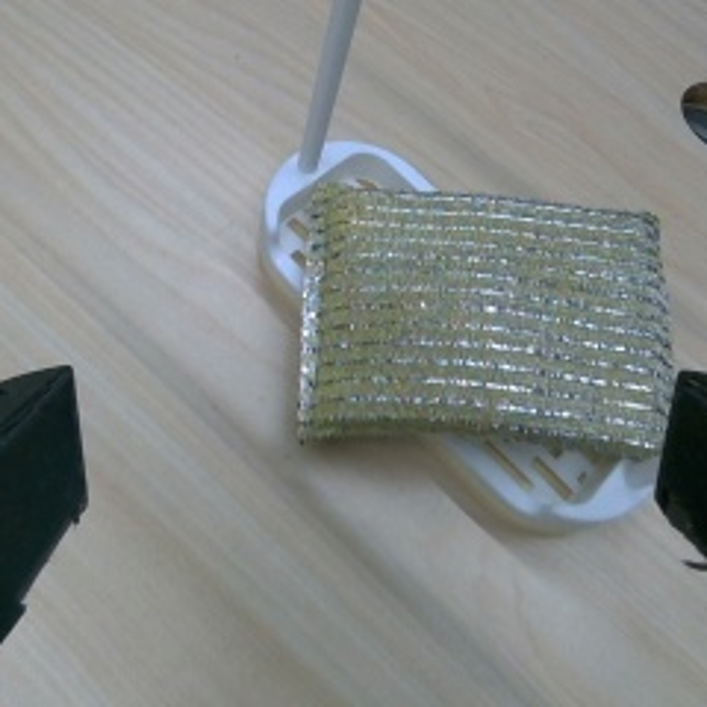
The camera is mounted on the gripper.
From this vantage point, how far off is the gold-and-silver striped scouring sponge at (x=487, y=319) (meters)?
About 0.206 m from the camera.

